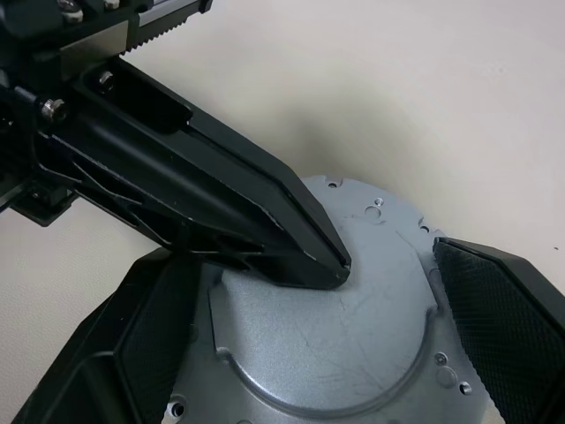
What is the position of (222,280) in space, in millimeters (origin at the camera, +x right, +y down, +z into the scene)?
(-14, 18, 89)

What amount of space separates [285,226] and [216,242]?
0.016 metres

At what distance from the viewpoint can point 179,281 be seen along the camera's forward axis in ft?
0.256

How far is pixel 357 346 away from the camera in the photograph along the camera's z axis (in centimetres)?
8.2

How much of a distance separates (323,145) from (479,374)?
112mm

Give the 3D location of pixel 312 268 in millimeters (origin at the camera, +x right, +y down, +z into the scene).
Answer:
(8, 14, 85)

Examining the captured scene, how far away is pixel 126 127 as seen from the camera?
2.74 inches

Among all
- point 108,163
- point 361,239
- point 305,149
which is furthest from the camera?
point 305,149

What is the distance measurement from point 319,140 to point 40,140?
0.386 ft

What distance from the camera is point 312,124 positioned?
168mm

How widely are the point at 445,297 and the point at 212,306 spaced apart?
6.0 cm

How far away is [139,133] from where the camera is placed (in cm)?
7.0

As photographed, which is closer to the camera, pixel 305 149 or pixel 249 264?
pixel 249 264

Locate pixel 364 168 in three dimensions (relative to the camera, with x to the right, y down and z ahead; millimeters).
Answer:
(38, -19, 154)

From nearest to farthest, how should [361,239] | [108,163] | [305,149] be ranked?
[108,163], [361,239], [305,149]

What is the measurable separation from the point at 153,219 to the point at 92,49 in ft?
0.120

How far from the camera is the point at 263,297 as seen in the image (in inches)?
3.44

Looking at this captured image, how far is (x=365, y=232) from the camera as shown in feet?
0.326

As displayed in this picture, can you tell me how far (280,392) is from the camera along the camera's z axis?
0.251 ft

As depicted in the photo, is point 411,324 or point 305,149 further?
point 305,149

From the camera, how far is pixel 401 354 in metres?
0.081

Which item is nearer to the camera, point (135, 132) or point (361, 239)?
point (135, 132)

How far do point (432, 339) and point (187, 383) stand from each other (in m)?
0.059
